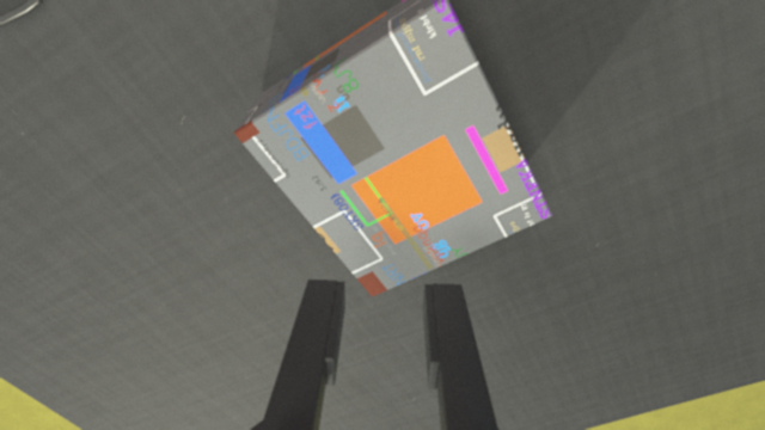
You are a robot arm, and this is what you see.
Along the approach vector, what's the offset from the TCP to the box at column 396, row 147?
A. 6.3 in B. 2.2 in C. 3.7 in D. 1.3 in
B. 2.2 in
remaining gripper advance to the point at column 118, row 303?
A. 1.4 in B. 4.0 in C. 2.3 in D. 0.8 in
B. 4.0 in
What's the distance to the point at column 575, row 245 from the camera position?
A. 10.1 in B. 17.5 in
A. 10.1 in
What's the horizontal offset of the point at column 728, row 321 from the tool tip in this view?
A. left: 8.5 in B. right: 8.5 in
B. right: 8.5 in
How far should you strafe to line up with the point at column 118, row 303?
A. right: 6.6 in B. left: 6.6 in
B. left: 6.6 in
